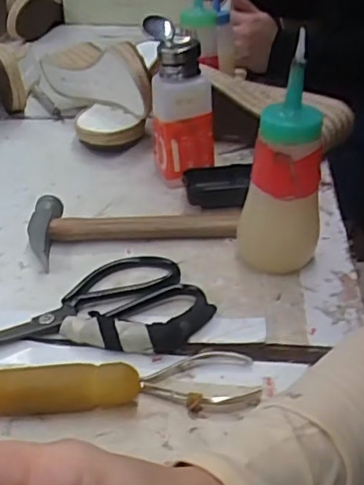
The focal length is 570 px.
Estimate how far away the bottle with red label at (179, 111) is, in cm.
57.1
